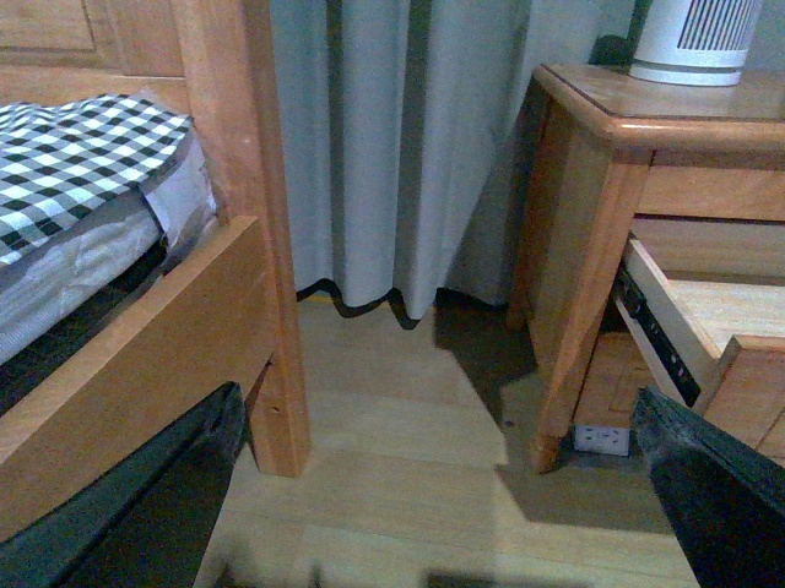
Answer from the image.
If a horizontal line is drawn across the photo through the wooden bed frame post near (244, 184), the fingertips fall below it.
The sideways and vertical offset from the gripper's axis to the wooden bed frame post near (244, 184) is 144 mm left and 63 mm down.
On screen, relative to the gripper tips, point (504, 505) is lower.
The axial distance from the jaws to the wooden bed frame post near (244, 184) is 367 mm.
